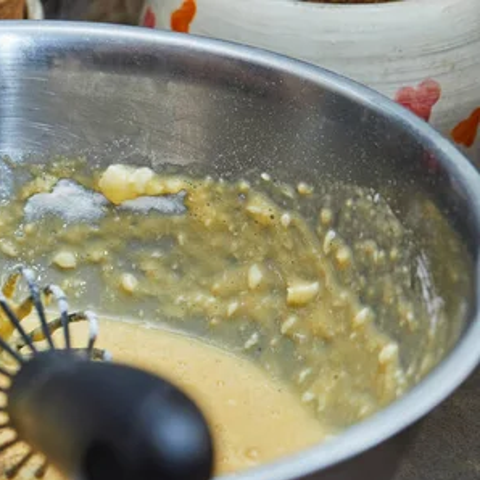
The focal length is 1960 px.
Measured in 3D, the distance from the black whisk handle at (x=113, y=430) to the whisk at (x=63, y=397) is 2.6 centimeters.
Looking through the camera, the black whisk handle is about 50.5 centimeters away.
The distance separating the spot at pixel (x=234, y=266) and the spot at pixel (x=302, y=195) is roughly 4.4 centimeters.
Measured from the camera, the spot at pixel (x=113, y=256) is 75.5 centimeters away.
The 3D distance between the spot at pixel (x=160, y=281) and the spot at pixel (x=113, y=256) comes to 2.0 centimeters.
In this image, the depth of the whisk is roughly 52.7 centimeters.
